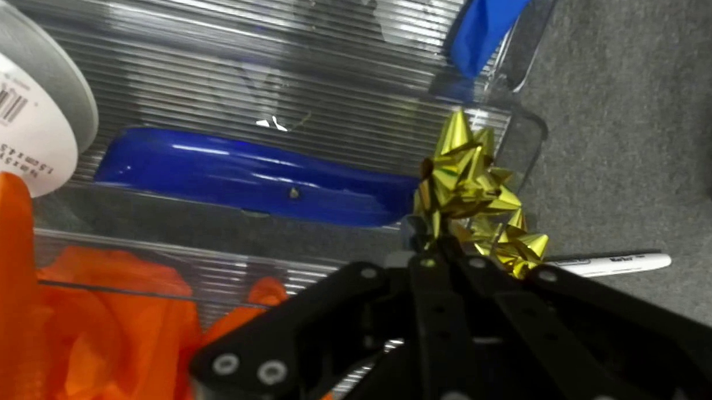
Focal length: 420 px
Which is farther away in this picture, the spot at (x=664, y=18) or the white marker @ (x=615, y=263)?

the white marker @ (x=615, y=263)

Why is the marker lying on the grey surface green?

The marker isn't green; it's white with black lettering.

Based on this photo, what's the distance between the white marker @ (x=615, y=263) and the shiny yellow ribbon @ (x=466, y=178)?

19.3 cm

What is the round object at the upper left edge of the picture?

A white spool with a printed label

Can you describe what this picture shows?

A black gripper is at a shiny gold bow above clear ribbed trays holding blue and orange items, with a labelled white spool on the left and a marker on the grey surface to the right.

